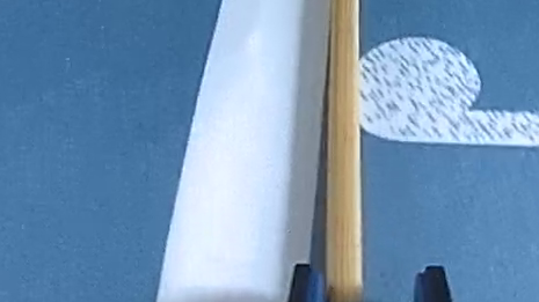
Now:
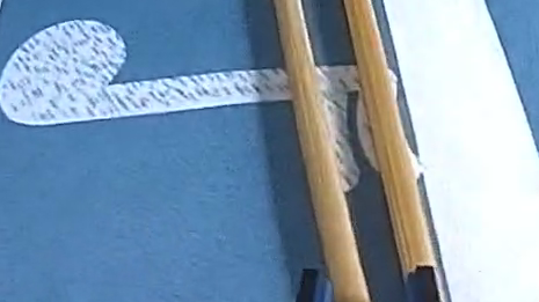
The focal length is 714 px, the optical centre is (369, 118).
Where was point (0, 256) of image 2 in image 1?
[370, 275]
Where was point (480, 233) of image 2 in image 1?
out of view
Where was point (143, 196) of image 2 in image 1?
[518, 227]
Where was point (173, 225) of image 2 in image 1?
out of view
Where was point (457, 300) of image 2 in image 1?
out of view
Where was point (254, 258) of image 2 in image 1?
out of view
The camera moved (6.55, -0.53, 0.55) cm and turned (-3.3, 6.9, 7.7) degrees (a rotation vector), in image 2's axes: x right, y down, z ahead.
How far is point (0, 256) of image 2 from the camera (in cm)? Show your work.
Match in image 1: (370, 275)
Lens distortion: too large to triangulate
Depth ~ 13.6 cm
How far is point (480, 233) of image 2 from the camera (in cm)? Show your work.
Match in image 1: out of view, so can't triangulate
Depth ~ 15.4 cm
